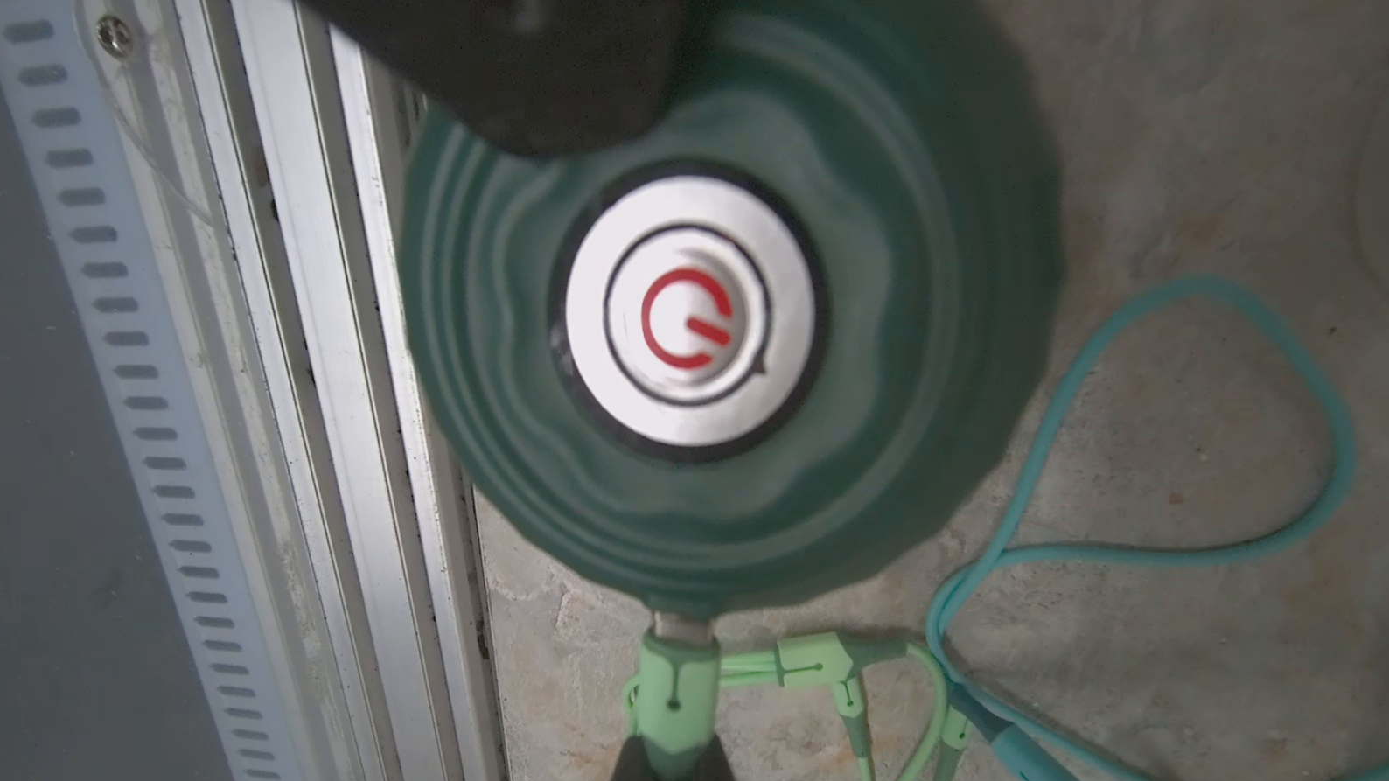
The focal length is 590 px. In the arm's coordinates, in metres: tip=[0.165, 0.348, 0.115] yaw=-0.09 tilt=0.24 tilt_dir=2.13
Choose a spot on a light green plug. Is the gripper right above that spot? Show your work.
Light green plug: pixel (677, 683)
Going straight down, the gripper lands at: (717, 504)
Offset right in the picture ≈ 0.003 m
Offset up in the picture ≈ 0.021 m (measured parallel to the ground, though from here the point appears below the landing spot)
Picture right, in the arm's axes = (cos(yaw), sin(yaw)) = (cos(-0.09), sin(-0.09)) = (0.996, -0.090)
Picture up, in the arm's axes = (-sin(yaw), cos(yaw)) = (0.090, 0.996)
Move = offset right × picture right + offset up × picture up = 0.003 × (0.996, -0.090) + 0.021 × (0.090, 0.996) = (0.005, 0.021) m
Target = tip + move = (0.165, 0.348) + (0.005, 0.021) = (0.170, 0.369) m
Distance to move = √(0.005² + 0.021²) = 0.022 m
Lined up (within 0.02 m)? 0.022 ≥ 0.02, so no
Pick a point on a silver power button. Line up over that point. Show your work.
Silver power button: pixel (686, 322)
Going straight down, the gripper lands at: (717, 504)
Offset right in the picture ≈ 0.004 m
Offset up in the picture ≈ 0.068 m
Picture right, in the arm's axes = (cos(yaw), sin(yaw)) = (cos(-0.09), sin(-0.09)) = (0.996, -0.090)
Picture up, in the arm's axes = (-sin(yaw), cos(yaw)) = (0.090, 0.996)
Move = offset right × picture right + offset up × picture up = 0.004 × (0.996, -0.090) + 0.068 × (0.090, 0.996) = (0.010, 0.067) m
Target = tip + move = (0.165, 0.348) + (0.010, 0.067) = (0.175, 0.415) m
Distance to move = √(0.010² + 0.067²) = 0.068 m
Lined up before the move (within 0.02 m)? 0.068 ≥ 0.02, so no
